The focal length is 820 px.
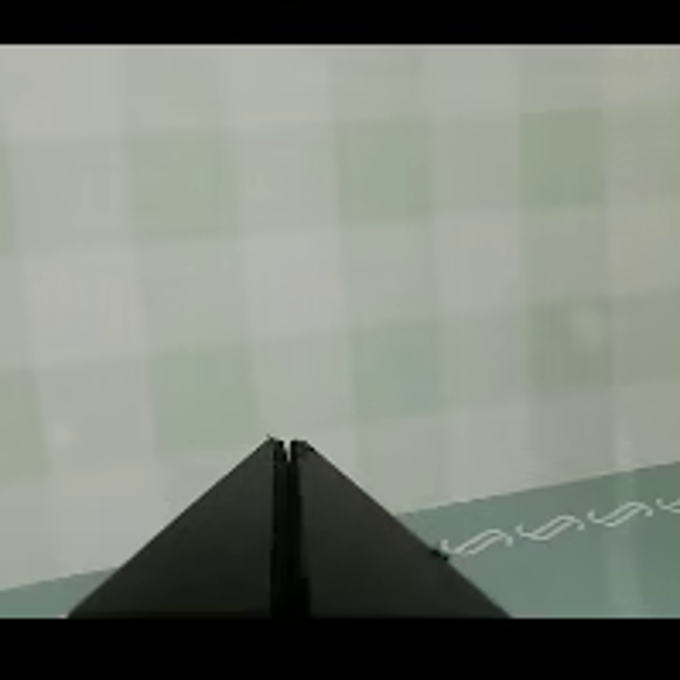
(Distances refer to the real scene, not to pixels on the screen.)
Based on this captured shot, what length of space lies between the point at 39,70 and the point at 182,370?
116 mm

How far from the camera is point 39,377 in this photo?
289mm

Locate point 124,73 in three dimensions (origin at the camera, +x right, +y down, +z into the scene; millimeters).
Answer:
(-76, -94, 287)

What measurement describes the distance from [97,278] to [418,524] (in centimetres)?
16.1

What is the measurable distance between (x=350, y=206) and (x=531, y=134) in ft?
0.272

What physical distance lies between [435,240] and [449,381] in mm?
57

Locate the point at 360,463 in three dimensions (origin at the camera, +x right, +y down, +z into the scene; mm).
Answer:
(8, 49, 328)

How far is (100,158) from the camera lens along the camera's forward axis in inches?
11.35

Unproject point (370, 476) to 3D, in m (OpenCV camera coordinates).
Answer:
(0.012, 0.055, 0.330)

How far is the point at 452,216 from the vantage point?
33.1 centimetres

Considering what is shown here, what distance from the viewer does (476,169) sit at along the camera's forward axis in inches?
13.07

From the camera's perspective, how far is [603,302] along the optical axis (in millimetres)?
356

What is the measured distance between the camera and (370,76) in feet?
1.035

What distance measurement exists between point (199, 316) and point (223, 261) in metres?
0.022

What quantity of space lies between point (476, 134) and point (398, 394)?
108 millimetres

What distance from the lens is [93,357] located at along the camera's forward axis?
294mm

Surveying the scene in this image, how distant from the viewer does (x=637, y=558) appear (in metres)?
0.371

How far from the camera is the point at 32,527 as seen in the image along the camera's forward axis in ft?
0.947
